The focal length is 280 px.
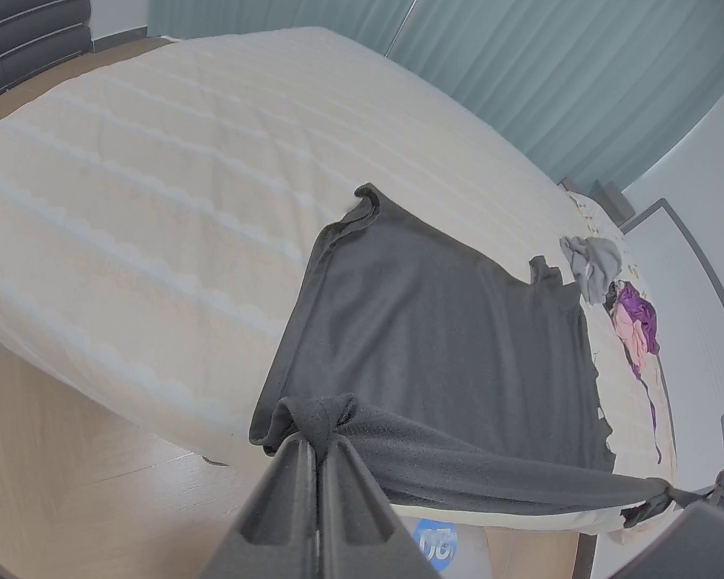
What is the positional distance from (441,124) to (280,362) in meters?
0.80

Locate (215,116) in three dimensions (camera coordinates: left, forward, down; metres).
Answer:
(0.188, 0.302, -0.238)

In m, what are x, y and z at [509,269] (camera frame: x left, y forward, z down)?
(-0.252, 0.451, -0.034)

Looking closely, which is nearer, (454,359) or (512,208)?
(454,359)

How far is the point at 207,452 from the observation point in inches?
6.81

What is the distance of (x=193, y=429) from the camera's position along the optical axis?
0.16 m

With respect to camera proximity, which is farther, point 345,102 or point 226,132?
point 345,102

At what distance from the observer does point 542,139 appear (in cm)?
142.5

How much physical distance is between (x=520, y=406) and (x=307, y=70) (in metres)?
0.75

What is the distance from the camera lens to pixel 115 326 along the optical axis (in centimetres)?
14.8

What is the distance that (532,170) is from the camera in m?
1.11

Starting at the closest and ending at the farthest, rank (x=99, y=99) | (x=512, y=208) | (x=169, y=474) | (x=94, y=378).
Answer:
1. (x=94, y=378)
2. (x=99, y=99)
3. (x=169, y=474)
4. (x=512, y=208)

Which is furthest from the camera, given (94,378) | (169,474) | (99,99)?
(169,474)

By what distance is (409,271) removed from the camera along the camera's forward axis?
31.3cm

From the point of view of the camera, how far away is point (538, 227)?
67.4 cm

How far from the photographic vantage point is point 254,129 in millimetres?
321

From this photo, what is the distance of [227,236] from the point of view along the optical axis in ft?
0.74

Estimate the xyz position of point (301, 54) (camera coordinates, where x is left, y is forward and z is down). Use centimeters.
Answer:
(13.6, 59.4, -63.1)

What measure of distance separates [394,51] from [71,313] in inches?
68.29

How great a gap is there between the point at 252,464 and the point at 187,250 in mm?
180

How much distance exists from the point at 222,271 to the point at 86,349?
12.3 centimetres

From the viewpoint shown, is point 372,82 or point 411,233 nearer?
point 411,233

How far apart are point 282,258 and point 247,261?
0.107 feet
